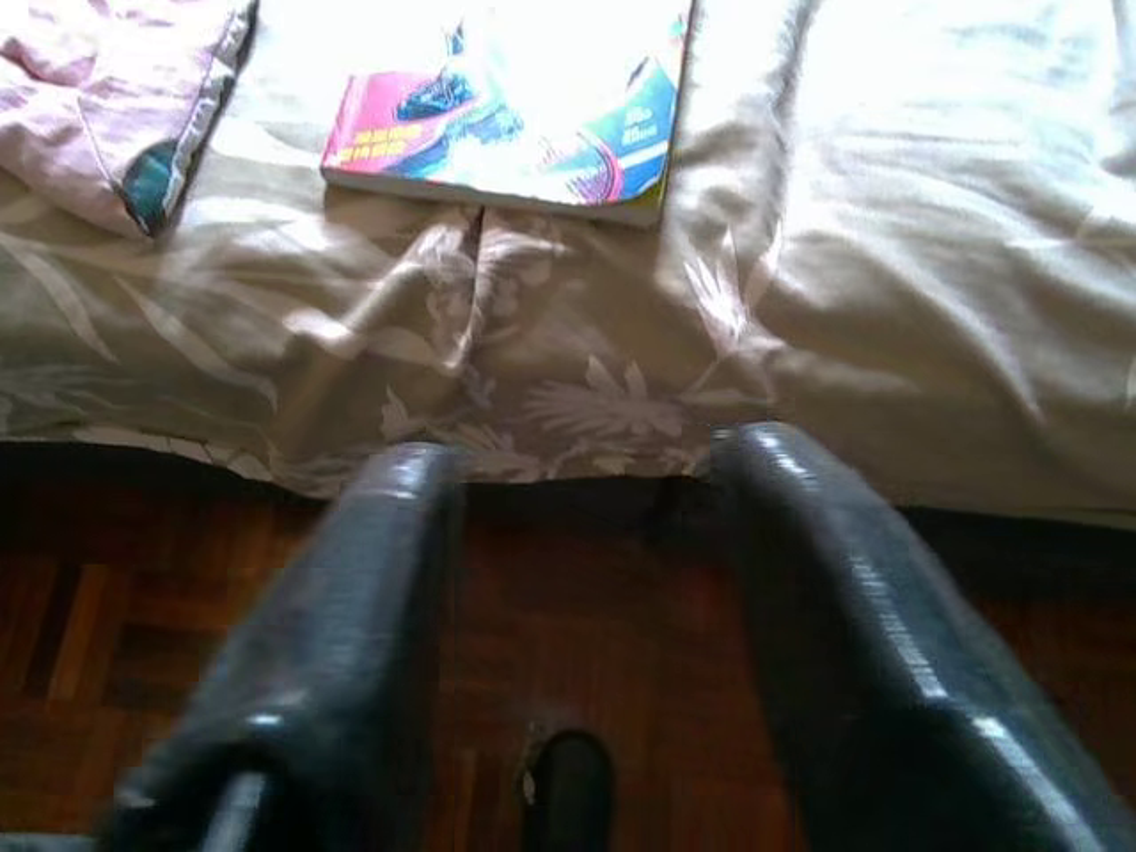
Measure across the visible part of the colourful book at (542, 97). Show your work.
True size ≈ 12.2 cm
Opposite edges: (359, 74), (674, 114)
Size in the image = √((674 − 359)² + (114 − 74)²) = 318 px
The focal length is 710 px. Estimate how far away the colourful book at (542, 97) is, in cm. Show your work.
Distance = focal length × true size / size in the image = 710 × 12.2 / 318 = 27.2 cm
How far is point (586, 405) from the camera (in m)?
0.329
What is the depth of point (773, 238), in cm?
26.8
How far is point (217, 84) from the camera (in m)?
0.274
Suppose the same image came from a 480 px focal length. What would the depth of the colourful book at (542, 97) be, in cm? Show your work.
Distance = focal length × true size / size in the image = 480 × 12.2 / 318 = 18.4 cm
